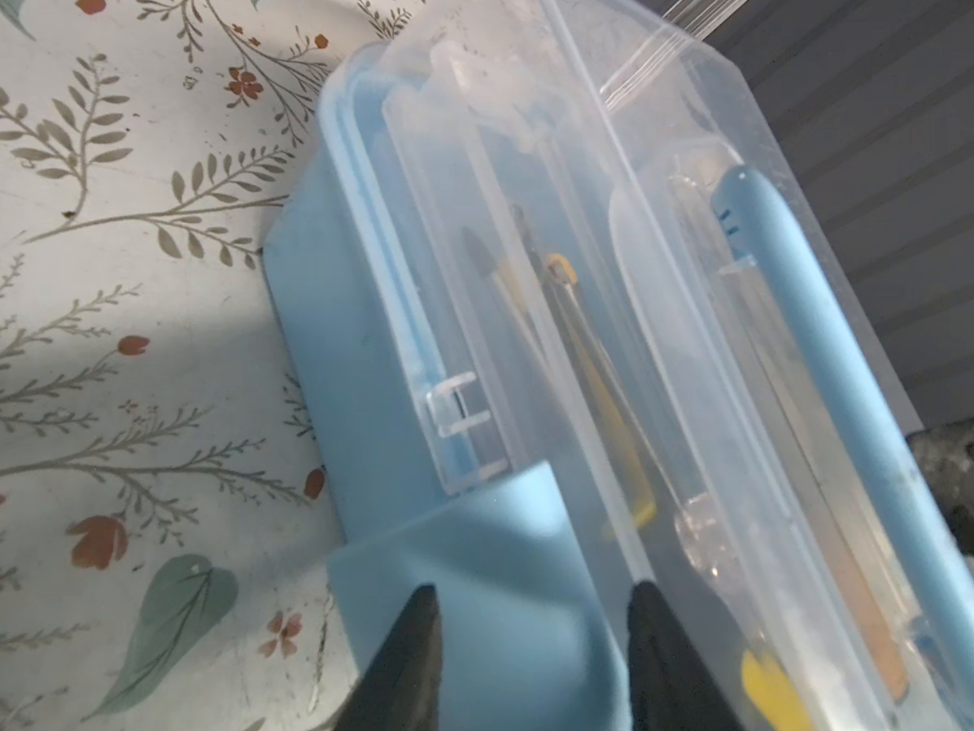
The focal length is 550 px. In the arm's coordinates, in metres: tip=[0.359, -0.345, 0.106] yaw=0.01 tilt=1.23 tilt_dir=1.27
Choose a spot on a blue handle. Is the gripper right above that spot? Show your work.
Blue handle: pixel (758, 223)
Spot straight below the gripper: (530, 621)
Error right in the image ≈ 0.015 m
Error up in the image ≈ 0.060 m
Image right, in the arm's axes = (cos(yaw), sin(yaw)) = (cos(0.01), sin(0.01)) = (1.000, 0.010)
Image up, in the arm's axes = (-sin(yaw), cos(yaw)) = (-0.010, 1.000)
Move = error right * image right + error up * image up = 0.015 * (1.000, 0.010) + 0.060 * (-0.010, 1.000) = (0.014, 0.060) m
New position = tip + move = (0.359, -0.345) + (0.014, 0.060) = (0.373, -0.285) m
Length of the move = sqrt(0.014^2 + 0.060^2) = 0.062 m
Lined up (within 0.02 m)? 0.062 >= 0.02, so no
